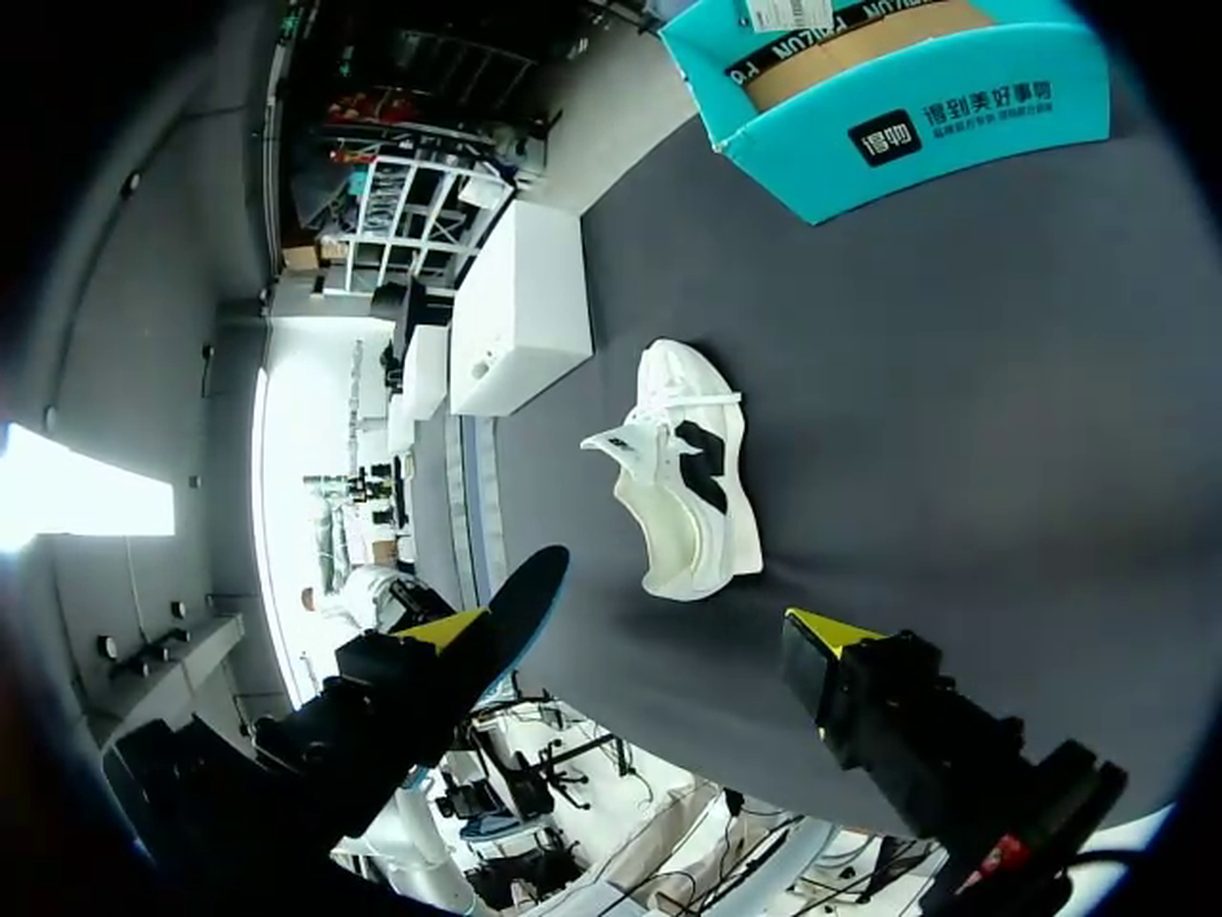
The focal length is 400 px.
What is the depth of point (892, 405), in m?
0.293
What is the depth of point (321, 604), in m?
1.107
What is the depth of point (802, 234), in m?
0.340
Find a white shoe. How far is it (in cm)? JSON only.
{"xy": [682, 490], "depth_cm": 36.8}
